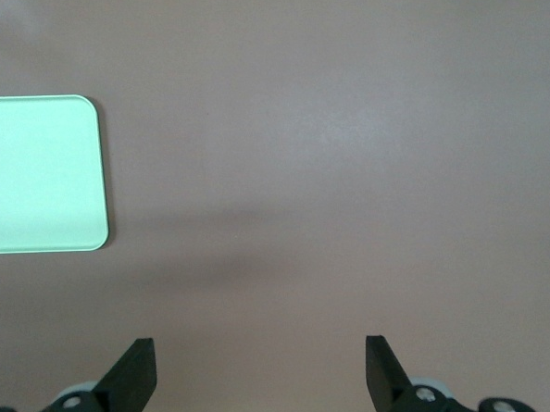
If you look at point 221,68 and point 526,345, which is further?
point 526,345

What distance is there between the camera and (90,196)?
63.0 centimetres

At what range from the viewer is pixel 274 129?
2.001 feet

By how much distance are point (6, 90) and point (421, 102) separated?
2.288 feet

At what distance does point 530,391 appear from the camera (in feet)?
2.163

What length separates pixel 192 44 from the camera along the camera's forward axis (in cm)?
59.5

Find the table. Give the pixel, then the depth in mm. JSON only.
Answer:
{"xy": [259, 350], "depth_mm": 661}

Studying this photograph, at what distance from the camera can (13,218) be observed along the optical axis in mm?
638

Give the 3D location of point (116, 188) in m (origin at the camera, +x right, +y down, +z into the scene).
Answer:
(-0.276, -0.030, 0.629)

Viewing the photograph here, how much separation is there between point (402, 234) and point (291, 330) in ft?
0.871

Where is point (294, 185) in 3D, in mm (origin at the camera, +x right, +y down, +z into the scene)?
(35, -35, 621)

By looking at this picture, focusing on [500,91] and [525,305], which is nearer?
[500,91]

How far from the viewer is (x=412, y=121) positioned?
60.2 centimetres

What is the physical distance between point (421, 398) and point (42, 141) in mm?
701

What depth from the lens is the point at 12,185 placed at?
630 mm

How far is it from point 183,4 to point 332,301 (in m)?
0.565

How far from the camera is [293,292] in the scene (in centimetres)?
64.5

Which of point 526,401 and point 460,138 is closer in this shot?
point 460,138
